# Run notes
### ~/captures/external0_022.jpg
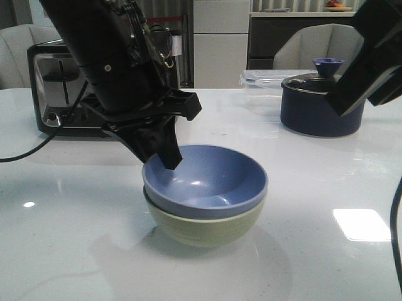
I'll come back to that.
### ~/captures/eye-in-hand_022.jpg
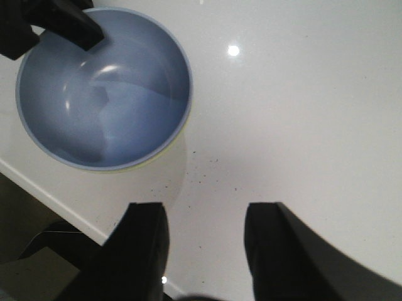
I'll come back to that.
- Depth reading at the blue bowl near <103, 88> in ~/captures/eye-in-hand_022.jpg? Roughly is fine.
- Its depth is about 30 cm.
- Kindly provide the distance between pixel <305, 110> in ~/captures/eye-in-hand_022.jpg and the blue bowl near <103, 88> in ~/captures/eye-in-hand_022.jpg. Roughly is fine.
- Somewhere around 20 cm.
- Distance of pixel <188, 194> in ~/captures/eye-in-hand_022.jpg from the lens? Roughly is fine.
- Looks like 29 cm.
